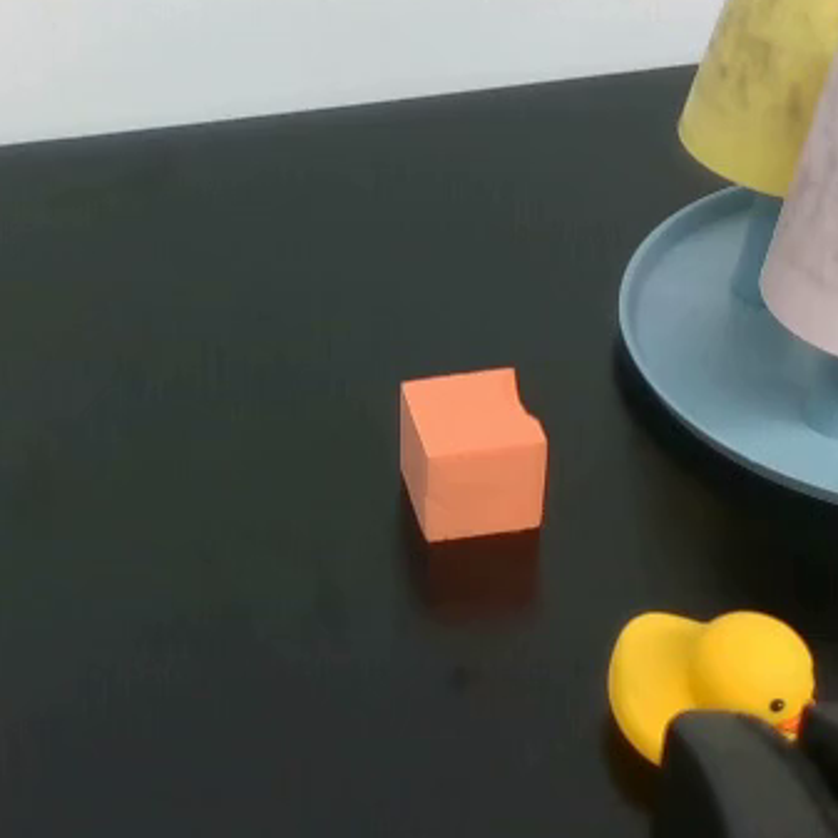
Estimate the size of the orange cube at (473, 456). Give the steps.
Real size: about 5.7 cm
Endpoints: (463, 373), (483, 534)
Size in pixels = sqrt((483 - 463)^2 + (534 - 373)^2) = 162 px
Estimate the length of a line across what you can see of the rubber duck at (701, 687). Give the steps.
Real size: about 5.6 cm
Endpoints: (610, 687), (814, 687)
Size in pixels = 814 - 610 = 204 px
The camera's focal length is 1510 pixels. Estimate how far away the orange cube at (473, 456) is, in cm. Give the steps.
Distance from the camera = focal length * real size / size in pixels = 1510 * 5.7 / 162 = 53.1 cm
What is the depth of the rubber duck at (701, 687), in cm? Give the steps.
Distance from the camera = focal length * real size / size in pixels = 1510 * 5.6 / 204 = 41.5 cm
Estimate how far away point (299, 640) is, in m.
0.490
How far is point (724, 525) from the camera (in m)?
0.519
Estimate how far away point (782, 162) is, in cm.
53.8
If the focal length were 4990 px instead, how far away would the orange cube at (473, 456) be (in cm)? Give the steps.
Distance from the camera = focal length * real size / size in pixels = 4990 * 5.7 / 162 = 175.6 cm
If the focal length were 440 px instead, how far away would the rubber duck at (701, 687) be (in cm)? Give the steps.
Distance from the camera = focal length * real size / size in pixels = 440 * 5.6 / 204 = 12.1 cm
